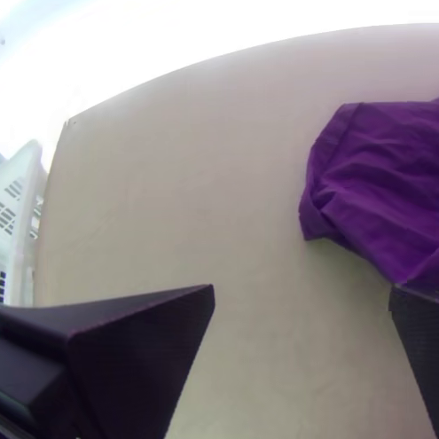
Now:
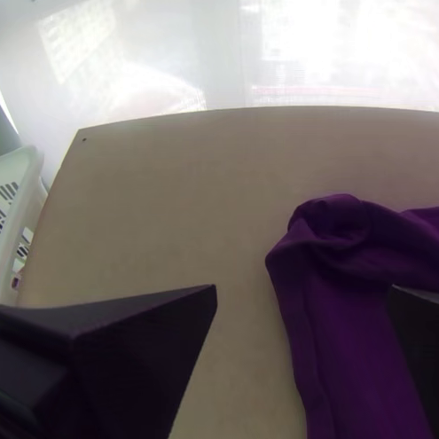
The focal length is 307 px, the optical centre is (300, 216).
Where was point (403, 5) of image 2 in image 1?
out of view
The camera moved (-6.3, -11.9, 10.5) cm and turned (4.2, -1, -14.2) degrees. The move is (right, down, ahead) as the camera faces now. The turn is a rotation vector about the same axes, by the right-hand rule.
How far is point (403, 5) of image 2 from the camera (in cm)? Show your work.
Same point in image 1: out of view, so can't triangulate
Depth: about 41.7 cm
